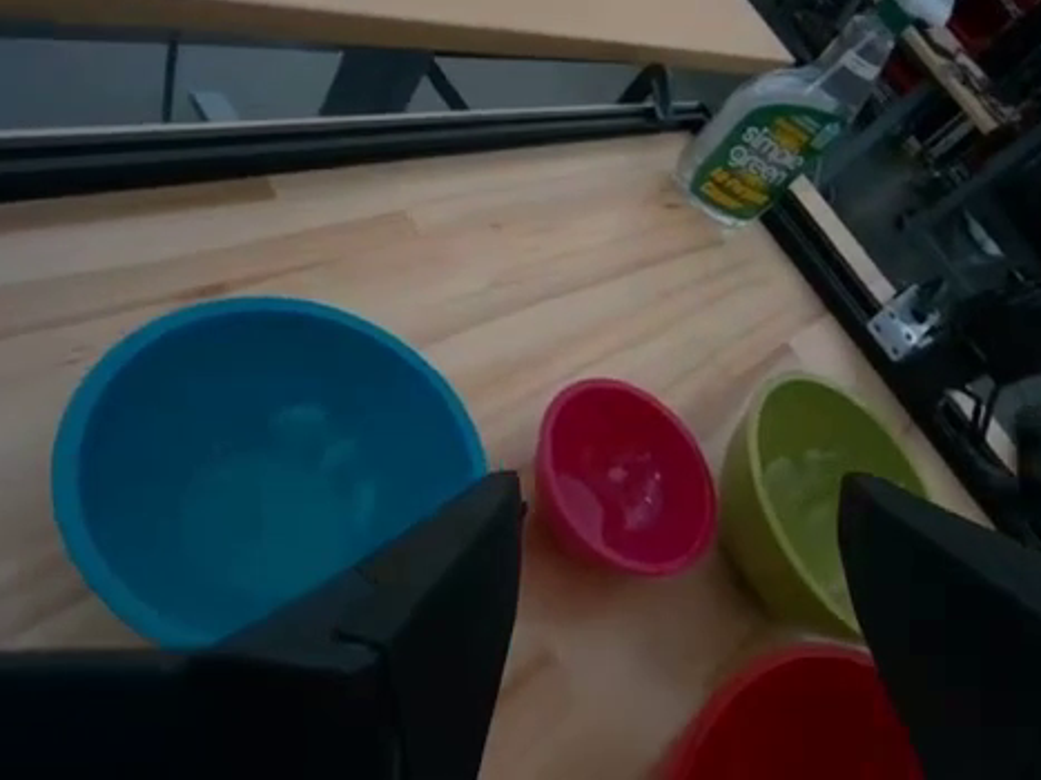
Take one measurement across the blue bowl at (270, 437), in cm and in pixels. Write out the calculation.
Physical span ≈ 14.8 cm
Edge pixels: (67, 551), (409, 350)
Apparent span = √((409 - 67)² + (551 - 350)²) = 397 px
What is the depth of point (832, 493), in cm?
55.2
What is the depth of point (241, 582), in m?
0.294
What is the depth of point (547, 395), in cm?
45.6
